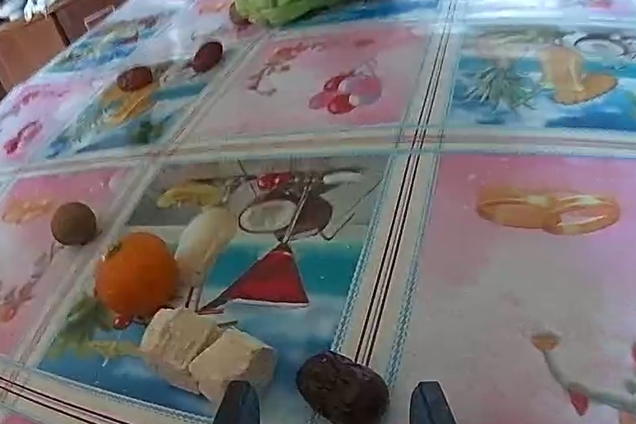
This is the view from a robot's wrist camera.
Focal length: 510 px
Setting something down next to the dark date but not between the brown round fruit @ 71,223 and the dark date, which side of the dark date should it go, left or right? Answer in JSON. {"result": "right"}
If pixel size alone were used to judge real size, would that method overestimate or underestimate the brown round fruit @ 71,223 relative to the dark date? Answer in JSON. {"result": "underestimate"}
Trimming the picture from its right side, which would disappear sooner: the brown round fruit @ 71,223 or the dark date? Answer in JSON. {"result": "the dark date"}
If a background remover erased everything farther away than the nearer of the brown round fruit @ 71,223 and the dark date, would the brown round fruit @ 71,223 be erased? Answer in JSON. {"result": "yes"}
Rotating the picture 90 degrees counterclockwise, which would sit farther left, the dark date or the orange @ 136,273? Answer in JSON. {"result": "the orange"}
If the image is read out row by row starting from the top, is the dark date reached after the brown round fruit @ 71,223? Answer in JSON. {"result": "yes"}
